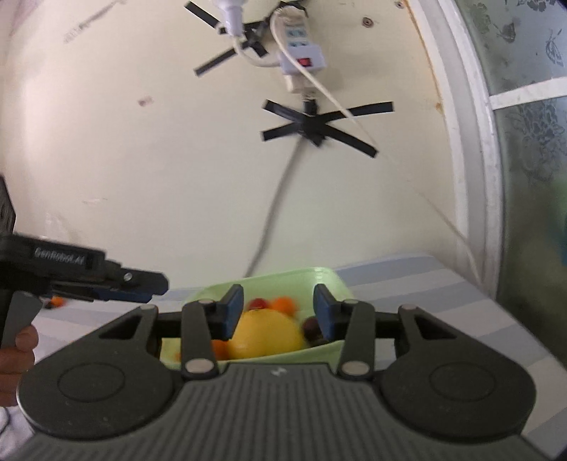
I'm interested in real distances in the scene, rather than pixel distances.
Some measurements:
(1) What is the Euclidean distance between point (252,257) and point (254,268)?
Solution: 2.3cm.
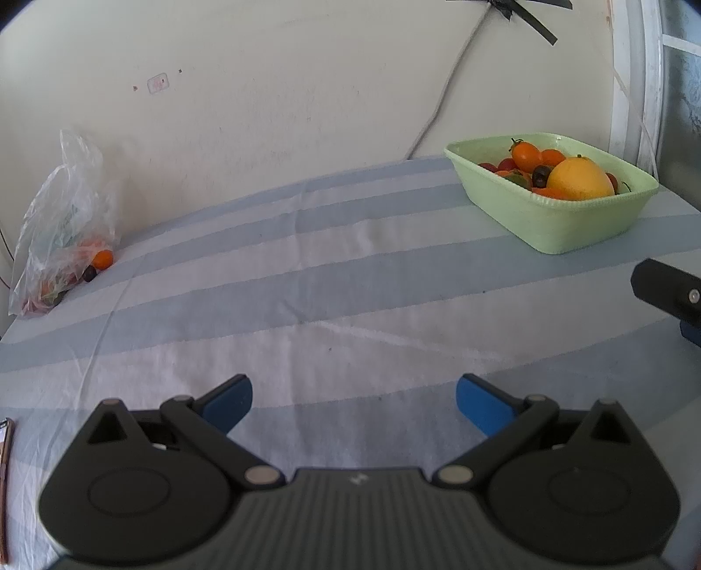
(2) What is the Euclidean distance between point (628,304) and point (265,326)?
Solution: 25.3cm.
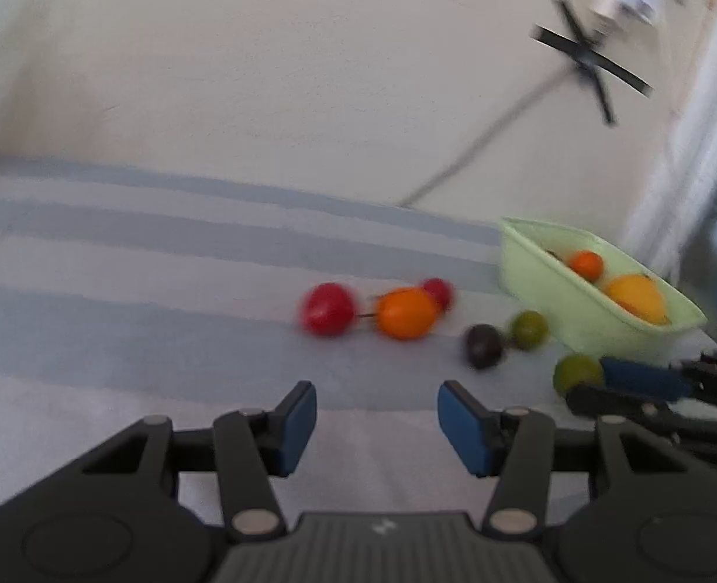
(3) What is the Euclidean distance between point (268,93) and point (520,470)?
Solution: 40.0cm.
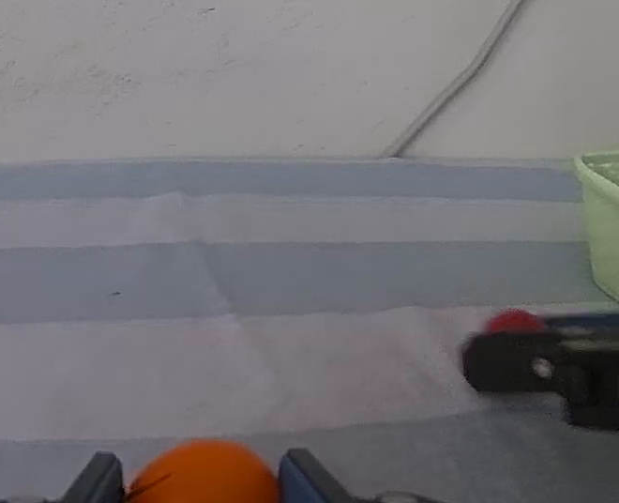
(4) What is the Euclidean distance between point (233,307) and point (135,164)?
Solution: 16.2cm.
